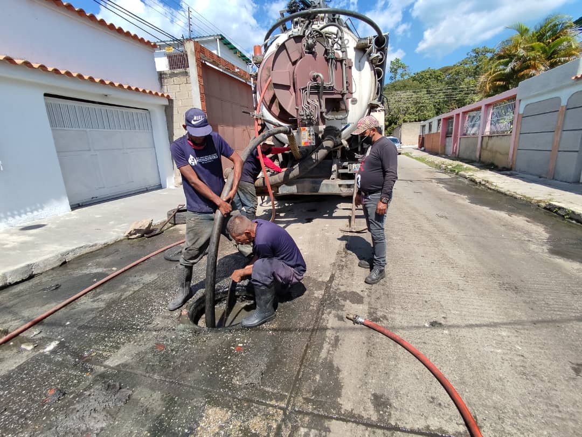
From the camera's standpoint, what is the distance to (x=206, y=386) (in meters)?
2.03

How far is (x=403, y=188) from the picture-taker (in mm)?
8977

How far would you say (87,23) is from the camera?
23.2 ft

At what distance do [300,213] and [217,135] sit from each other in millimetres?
3254

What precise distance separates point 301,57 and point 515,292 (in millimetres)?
4236

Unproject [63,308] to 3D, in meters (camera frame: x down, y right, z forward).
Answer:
(0.90, -2.27, 3.06)

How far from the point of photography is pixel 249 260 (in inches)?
155

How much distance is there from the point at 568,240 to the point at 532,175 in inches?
269

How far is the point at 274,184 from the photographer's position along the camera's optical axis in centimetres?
494

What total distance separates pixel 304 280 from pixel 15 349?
2.59 meters

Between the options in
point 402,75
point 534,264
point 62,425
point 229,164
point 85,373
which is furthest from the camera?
point 402,75

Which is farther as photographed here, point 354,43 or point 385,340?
point 354,43

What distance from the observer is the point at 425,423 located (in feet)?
5.65

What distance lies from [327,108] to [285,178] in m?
1.30

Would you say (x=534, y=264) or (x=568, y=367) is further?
(x=534, y=264)

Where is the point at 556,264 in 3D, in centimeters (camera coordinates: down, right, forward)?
(55, 316, 364)

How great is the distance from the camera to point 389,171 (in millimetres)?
3121

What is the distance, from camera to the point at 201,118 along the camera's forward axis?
8.98ft

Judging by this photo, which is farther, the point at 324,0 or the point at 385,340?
the point at 324,0

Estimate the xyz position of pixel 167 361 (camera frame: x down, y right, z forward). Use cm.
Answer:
(106, -91, 226)

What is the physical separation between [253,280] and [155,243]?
9.55 feet

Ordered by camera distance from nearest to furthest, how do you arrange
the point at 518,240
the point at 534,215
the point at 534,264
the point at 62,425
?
the point at 62,425 → the point at 534,264 → the point at 518,240 → the point at 534,215

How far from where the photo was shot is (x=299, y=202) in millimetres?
7047
